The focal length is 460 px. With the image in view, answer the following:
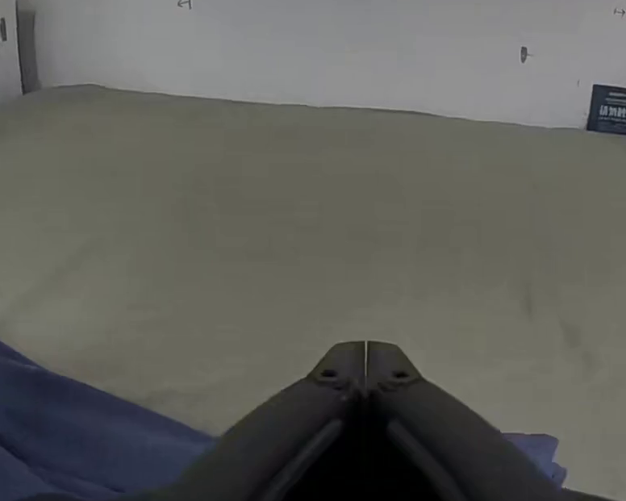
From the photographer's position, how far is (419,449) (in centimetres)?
7.5

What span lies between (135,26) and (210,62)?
28.2cm

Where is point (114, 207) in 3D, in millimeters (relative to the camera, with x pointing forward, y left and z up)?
(615, 282, 49)

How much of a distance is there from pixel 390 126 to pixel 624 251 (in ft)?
2.088

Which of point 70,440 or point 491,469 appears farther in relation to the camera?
point 70,440

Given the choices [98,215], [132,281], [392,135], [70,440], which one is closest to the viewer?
[70,440]

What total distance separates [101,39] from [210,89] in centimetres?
43.0

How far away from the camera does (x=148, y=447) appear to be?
272 mm

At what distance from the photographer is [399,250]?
545 millimetres

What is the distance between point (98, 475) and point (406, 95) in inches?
45.39

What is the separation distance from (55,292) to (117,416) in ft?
0.732

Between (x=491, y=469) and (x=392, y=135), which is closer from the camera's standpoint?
(x=491, y=469)

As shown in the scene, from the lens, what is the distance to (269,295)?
473mm

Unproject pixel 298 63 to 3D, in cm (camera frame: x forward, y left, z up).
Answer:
(119.5, 4.7, 51.3)

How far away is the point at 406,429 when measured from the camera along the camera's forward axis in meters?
0.080

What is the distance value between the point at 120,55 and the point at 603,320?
4.725ft

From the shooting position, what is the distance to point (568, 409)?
334 millimetres

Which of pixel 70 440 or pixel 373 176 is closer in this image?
pixel 70 440

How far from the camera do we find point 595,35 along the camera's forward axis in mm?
982

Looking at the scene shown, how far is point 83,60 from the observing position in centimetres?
132.6

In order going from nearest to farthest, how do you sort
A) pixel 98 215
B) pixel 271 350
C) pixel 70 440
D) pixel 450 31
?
pixel 70 440 → pixel 271 350 → pixel 98 215 → pixel 450 31

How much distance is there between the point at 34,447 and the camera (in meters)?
0.265

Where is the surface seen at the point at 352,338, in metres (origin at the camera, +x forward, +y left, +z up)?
(0.421, -0.034, -0.082)
